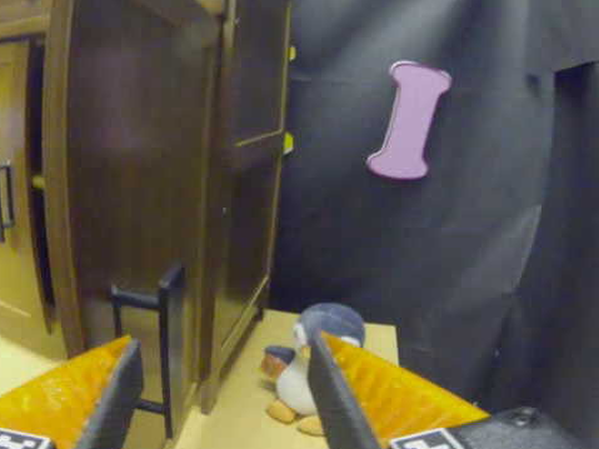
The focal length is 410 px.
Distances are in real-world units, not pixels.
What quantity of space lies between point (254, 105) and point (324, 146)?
420mm

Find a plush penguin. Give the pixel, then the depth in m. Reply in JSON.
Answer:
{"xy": [296, 365], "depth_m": 0.554}

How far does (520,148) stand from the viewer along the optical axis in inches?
34.71

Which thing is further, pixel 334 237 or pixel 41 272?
pixel 334 237

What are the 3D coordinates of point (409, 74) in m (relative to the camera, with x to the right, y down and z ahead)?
(0.271, -0.384, 0.849)

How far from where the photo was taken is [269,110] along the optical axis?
2.010 ft

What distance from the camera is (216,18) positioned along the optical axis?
1.139ft

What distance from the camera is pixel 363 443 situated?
0.08m

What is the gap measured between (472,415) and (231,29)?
412 millimetres

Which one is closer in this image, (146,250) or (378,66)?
(146,250)

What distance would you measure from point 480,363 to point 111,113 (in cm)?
110.8

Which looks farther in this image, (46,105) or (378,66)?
(378,66)

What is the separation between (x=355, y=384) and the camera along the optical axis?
118mm

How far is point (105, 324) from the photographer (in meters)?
0.19

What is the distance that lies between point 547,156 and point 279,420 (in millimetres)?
897

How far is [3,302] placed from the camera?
1.774ft

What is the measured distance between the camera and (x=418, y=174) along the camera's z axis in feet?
3.04

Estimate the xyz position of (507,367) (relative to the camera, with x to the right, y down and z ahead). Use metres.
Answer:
(0.513, 0.392, 0.814)
